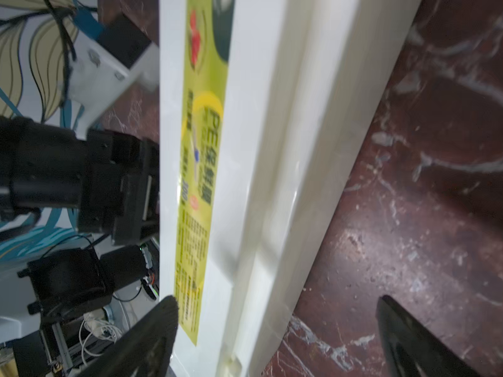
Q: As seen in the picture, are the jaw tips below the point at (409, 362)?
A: No.
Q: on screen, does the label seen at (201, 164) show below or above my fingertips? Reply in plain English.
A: In the photo, the label seen at (201, 164) is above the fingertips.
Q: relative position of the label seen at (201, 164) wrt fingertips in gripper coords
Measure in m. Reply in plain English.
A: The end effector reaches the label seen at (201, 164) with its fingertips after moving 0.04 metres to the left, 0.05 metres up and 0.03 metres forward.
